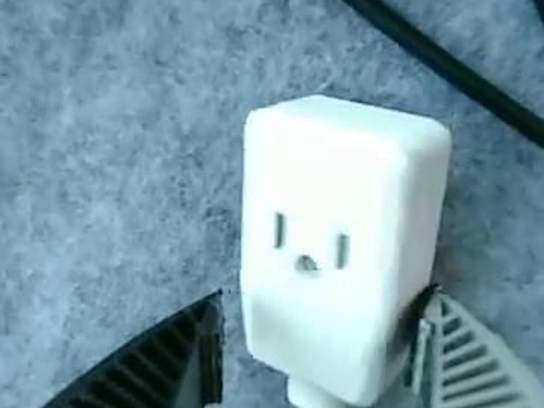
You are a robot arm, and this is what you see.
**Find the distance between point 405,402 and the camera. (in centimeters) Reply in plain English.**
14.4 cm or so.

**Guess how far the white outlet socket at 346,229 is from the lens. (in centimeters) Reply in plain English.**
It's roughly 10.9 cm from the lens.

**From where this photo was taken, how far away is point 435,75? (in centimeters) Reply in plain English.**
Estimated at 13.3 cm.

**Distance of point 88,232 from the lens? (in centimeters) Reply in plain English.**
It's about 15.2 cm away.

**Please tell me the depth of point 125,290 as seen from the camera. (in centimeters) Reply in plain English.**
That's 15.3 cm.

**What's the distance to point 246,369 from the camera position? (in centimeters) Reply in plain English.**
Maybe 15.0 cm.

